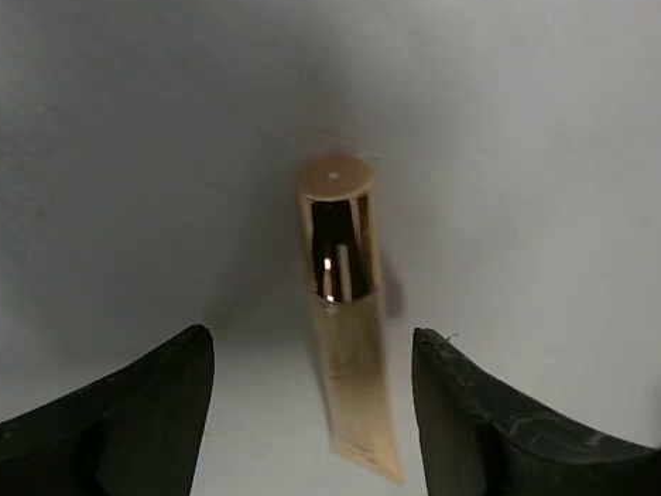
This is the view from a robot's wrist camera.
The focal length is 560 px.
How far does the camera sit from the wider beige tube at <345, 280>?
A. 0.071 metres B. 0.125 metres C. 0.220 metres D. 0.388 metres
B
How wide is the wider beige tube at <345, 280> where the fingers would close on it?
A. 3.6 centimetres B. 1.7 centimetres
B
